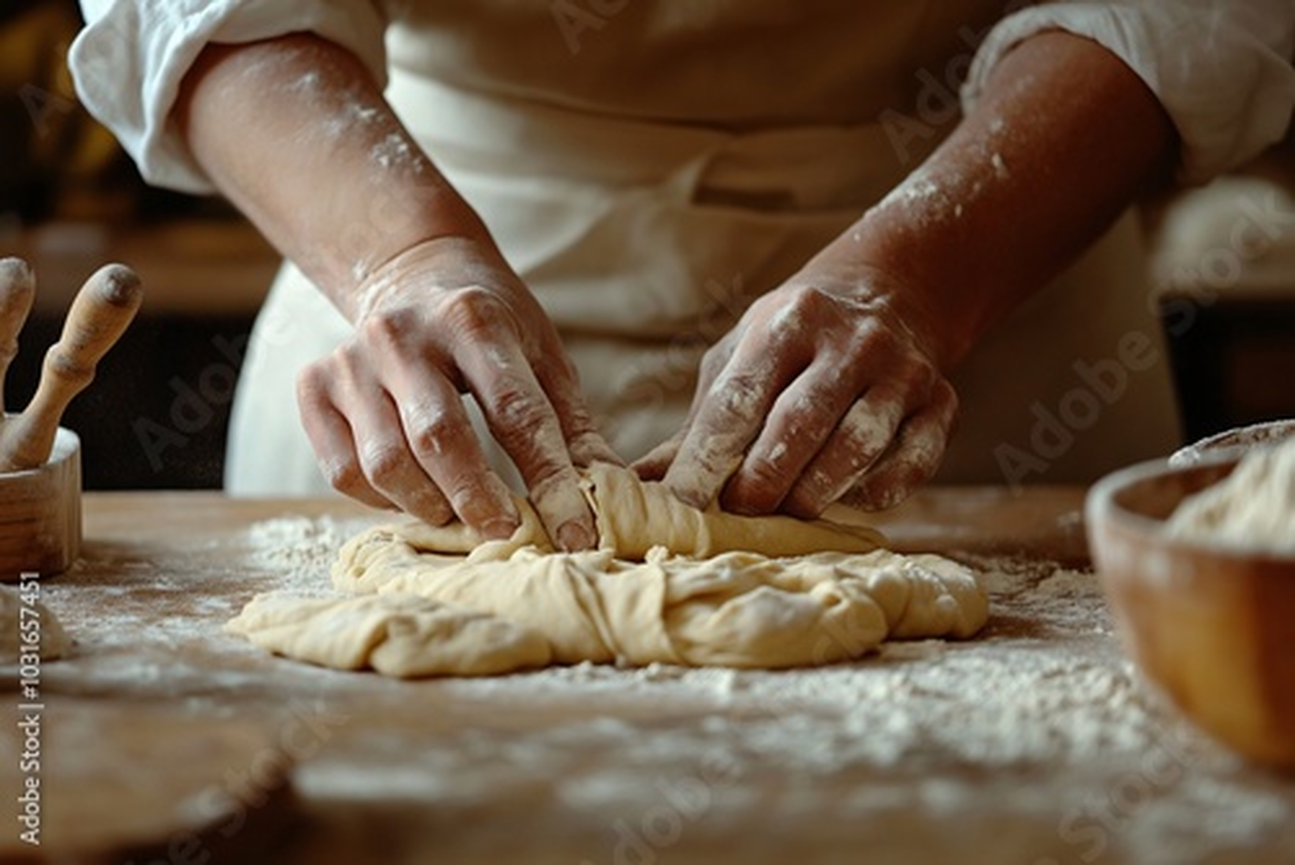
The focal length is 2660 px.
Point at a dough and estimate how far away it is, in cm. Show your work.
Location: (620, 591)
Edge pixels: (231, 622), (977, 586)
Apparent span = √((977 − 231)² + (622 − 586)²) = 747 px
Physical span ≈ 36.0 cm
Distance from the camera = focal length × physical span ÷ apparent span = 2660 × 36.0 ÷ 747 = 128.2 cm
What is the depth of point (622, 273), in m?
1.679
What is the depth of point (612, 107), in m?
1.659
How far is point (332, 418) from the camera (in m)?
1.416
